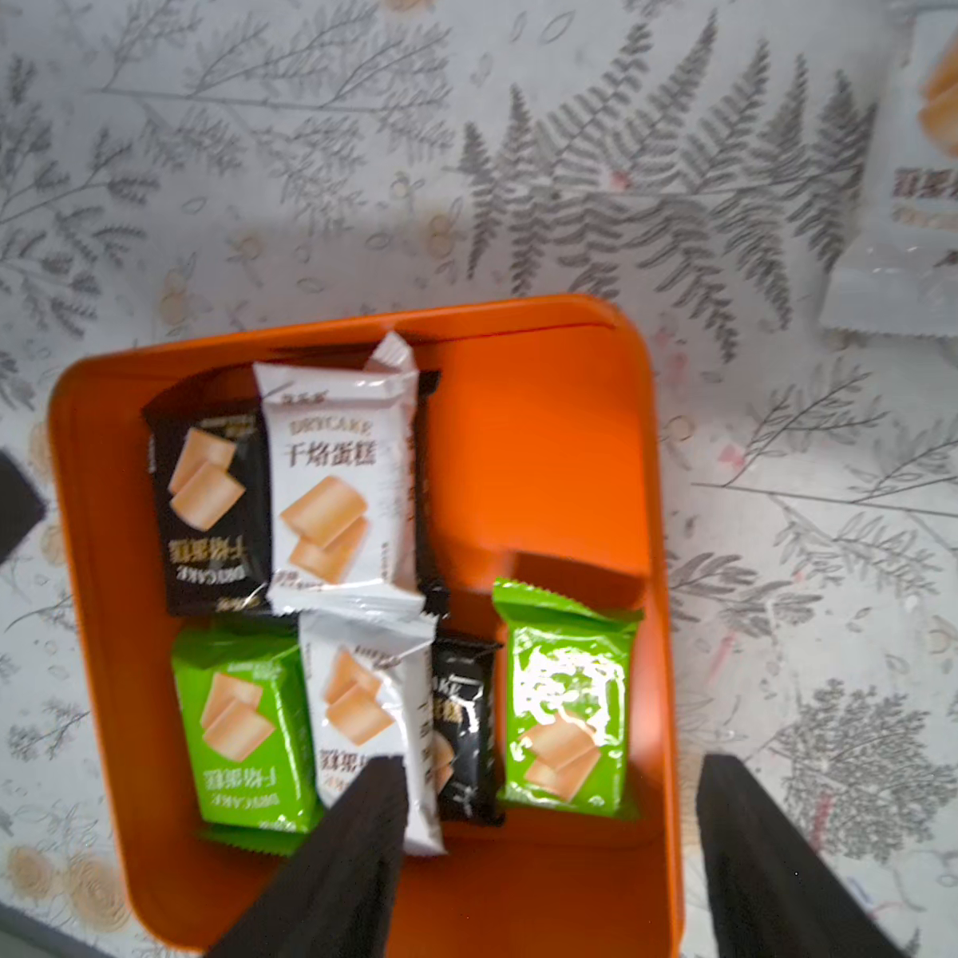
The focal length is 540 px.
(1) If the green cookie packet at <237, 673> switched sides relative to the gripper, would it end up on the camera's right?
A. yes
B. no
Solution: A
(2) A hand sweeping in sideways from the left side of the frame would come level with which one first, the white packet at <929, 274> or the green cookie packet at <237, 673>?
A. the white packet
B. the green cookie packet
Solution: B
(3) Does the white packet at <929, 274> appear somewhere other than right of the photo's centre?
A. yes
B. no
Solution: B
